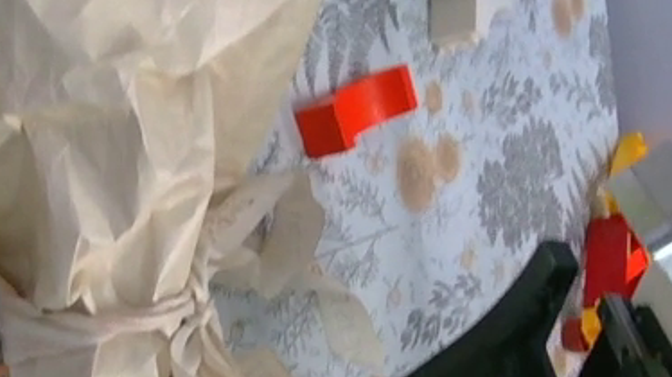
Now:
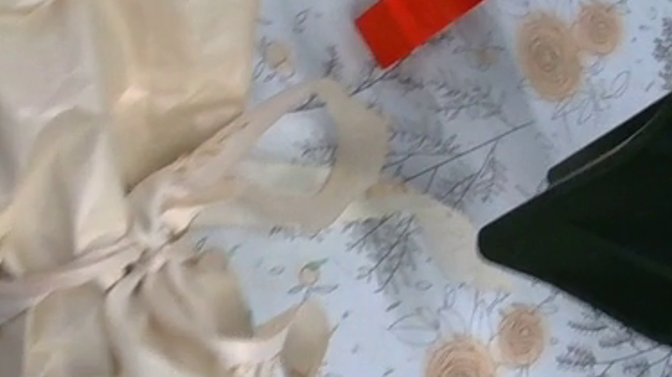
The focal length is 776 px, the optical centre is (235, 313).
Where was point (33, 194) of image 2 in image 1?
[125, 241]
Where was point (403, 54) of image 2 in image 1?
[330, 152]
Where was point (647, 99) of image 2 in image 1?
[470, 224]
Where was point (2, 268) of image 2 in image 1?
[80, 303]
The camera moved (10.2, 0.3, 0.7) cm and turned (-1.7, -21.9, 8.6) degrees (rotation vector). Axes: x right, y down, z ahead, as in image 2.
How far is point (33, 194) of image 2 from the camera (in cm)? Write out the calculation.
Same point in image 1: (125, 241)
Lens distortion: small
Without the rotation = (125, 241) rotated by (1.7, 21.9, -8.6) degrees = (413, 211)
Disparity in x = 413 - 33 = 380 px
Pixels from centre = 413 - 235 = 178 px
Depth = (focal length * move right - pixels from centre * move ahead) / disparity = (776 * 10.2 - 178 * 0.7) / 380 = (7915.2 - 124.6) / 380 = 7790.6 / 380 = 20.5 cm
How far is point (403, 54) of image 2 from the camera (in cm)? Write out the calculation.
Same point in image 1: (330, 152)
Lens distortion: small
Without the rotation = (330, 152) rotated by (1.7, 21.9, -8.6) degrees = (631, 67)
Disparity in x = 631 - 403 = 228 px
Pixels from centre = 631 - 235 = 396 px
Depth = (focal length * move right - pixels from centre * move ahead) / disparity = (776 * 10.2 - 396 * 0.7) / 228 = (7915.2 - 277.2) / 228 = 7638 / 228 = 33.5 cm
